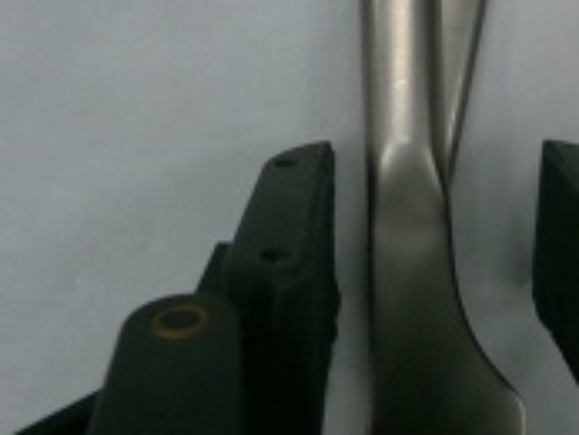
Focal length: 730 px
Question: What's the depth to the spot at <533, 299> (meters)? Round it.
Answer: Roughly 0.11 m.

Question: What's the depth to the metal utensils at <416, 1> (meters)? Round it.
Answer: Roughly 0.10 m.

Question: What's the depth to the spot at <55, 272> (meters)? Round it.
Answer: Roughly 0.11 m.

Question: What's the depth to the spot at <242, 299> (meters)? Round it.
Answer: Roughly 0.07 m.

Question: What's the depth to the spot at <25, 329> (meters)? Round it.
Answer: Roughly 0.11 m.

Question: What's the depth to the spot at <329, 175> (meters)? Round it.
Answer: Roughly 0.10 m.

